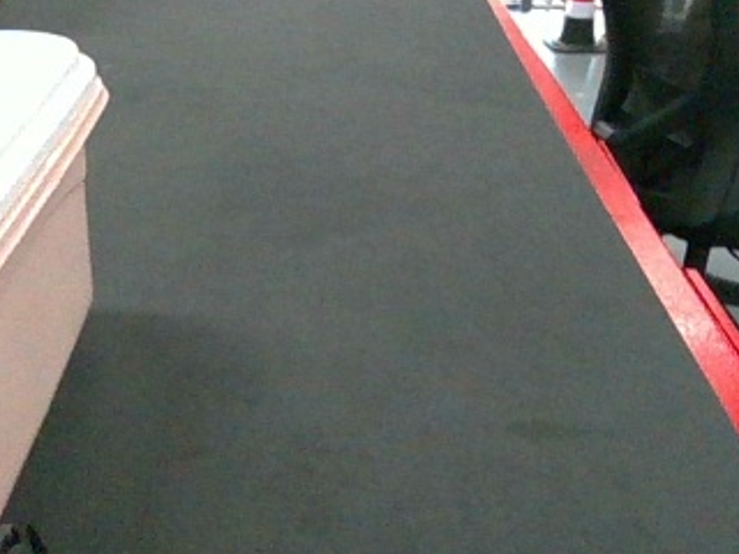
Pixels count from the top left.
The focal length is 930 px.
Say which is nearer to the lens: the spot at column 322, row 40 or the spot at column 176, row 407.
It's the spot at column 176, row 407.
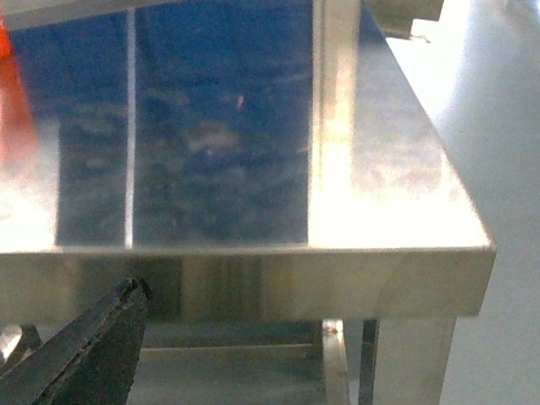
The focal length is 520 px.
Say which is nearer to the lens: the spot at column 240, row 243 or the spot at column 64, row 404.
It's the spot at column 64, row 404.
